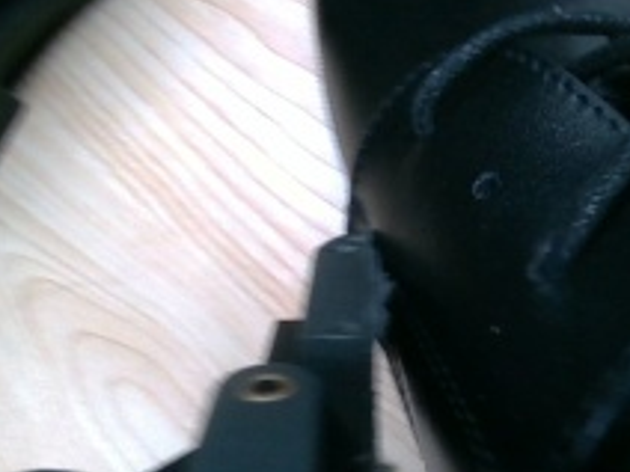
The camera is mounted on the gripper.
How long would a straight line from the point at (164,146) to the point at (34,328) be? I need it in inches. About 2.8 inches
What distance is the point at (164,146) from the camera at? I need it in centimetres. About 22.2 centimetres
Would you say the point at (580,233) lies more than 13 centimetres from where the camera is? No
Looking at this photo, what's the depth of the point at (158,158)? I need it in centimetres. About 22.1 centimetres
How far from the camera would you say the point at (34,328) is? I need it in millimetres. About 214 millimetres
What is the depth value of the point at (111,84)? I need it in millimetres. About 242 millimetres
